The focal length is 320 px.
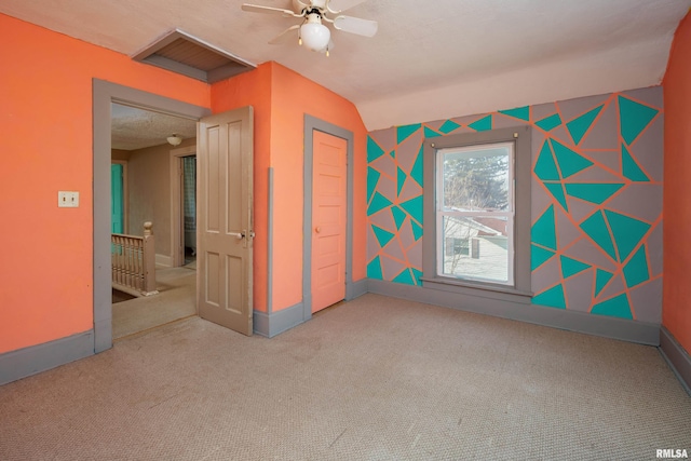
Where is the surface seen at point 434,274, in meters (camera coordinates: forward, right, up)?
(3.94, 1.08, -0.54)

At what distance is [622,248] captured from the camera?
2.93 meters

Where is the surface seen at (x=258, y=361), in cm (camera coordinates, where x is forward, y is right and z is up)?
(247, -66, -100)

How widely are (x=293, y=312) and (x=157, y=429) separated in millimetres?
1576

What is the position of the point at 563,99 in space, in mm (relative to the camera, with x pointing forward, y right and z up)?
(3135, 2107, 1265)

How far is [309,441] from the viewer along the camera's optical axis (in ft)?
5.35

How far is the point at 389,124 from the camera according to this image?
13.6 feet

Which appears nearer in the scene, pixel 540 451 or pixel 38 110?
pixel 540 451

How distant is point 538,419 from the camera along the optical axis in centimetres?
180

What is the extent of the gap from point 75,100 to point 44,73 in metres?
0.22

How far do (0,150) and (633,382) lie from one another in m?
4.48

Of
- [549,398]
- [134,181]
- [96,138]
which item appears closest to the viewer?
[549,398]

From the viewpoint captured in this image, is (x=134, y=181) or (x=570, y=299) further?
(x=134, y=181)

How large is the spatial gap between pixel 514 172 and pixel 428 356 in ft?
7.09

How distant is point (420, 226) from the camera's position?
4004mm

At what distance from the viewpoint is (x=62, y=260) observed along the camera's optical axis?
7.91ft

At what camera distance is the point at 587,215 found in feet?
10.1

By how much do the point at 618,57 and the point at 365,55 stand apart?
208 centimetres

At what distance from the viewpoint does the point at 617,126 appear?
2910 millimetres

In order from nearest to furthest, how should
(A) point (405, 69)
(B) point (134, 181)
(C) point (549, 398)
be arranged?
(C) point (549, 398) → (A) point (405, 69) → (B) point (134, 181)

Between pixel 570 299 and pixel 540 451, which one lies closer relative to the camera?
pixel 540 451

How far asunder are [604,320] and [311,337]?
8.87 feet

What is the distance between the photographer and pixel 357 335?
297 cm
